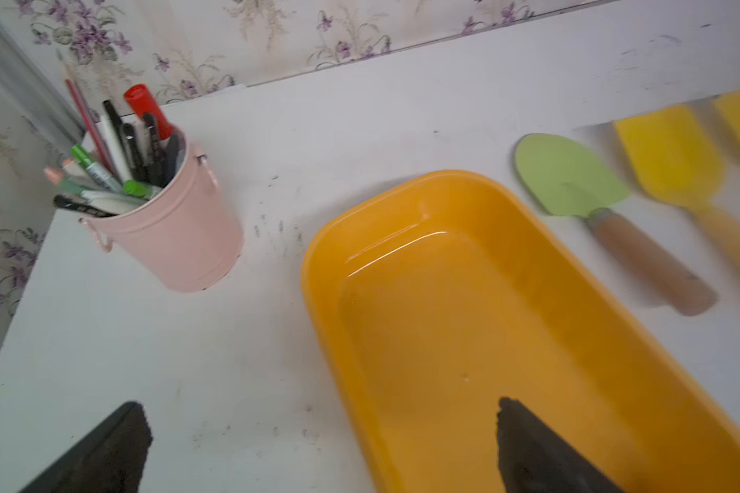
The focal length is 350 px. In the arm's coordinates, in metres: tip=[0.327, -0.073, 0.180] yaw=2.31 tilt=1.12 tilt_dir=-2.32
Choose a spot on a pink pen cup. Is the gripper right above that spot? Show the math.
Pink pen cup: pixel (180, 233)
Going straight down, the gripper lands at: (362, 457)
Offset right in the picture ~ -0.132 m
Offset up in the picture ~ 0.140 m
Picture right, in the arm's axes = (cos(yaw), sin(yaw)) = (cos(2.31), sin(2.31)) = (-0.674, 0.739)
Picture up, in the arm's axes = (-sin(yaw), cos(yaw)) = (-0.739, -0.674)
Move = offset right * picture right + offset up * picture up = -0.132 * (-0.674, 0.739) + 0.140 * (-0.739, -0.674) = (-0.014, -0.192) m
New position = tip + move = (0.327, -0.073) + (-0.014, -0.192) = (0.313, -0.265) m
Distance to move = sqrt((-0.014)**2 + (-0.192)**2) = 0.193 m
Lined up (within 0.02 m)? 0.193 >= 0.02, so no
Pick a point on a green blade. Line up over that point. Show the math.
Green blade: pixel (566, 177)
Going straight down, the gripper lands at: (362, 457)
Offset right in the picture ~ 0.197 m
Offset up in the picture ~ 0.204 m
Picture right, in the arm's axes = (cos(yaw), sin(yaw)) = (cos(2.31), sin(2.31)) = (-0.674, 0.739)
Picture up, in the arm's axes = (-sin(yaw), cos(yaw)) = (-0.739, -0.674)
Move = offset right * picture right + offset up * picture up = 0.197 * (-0.674, 0.739) + 0.204 * (-0.739, -0.674) = (-0.284, 0.008) m
New position = tip + move = (0.327, -0.073) + (-0.284, 0.008) = (0.043, -0.065) m
Distance to move = sqrt((-0.284)**2 + 0.008**2) = 0.284 m
Lined up before moving (within 0.02 m)? 0.284 >= 0.02, so no
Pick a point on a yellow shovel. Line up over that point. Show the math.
Yellow shovel: pixel (673, 155)
Going straight down, the gripper lands at: (362, 457)
Offset right in the picture ~ 0.279 m
Offset up in the picture ~ 0.205 m
Picture right, in the arm's axes = (cos(yaw), sin(yaw)) = (cos(2.31), sin(2.31)) = (-0.674, 0.739)
Picture up, in the arm's axes = (-sin(yaw), cos(yaw)) = (-0.739, -0.674)
Move = offset right * picture right + offset up * picture up = 0.279 * (-0.674, 0.739) + 0.205 * (-0.739, -0.674) = (-0.340, 0.068) m
New position = tip + move = (0.327, -0.073) + (-0.340, 0.068) = (-0.013, -0.005) m
Distance to move = sqrt((-0.340)**2 + 0.068**2) = 0.347 m
Lined up before moving (within 0.02 m)? 0.347 >= 0.02, so no
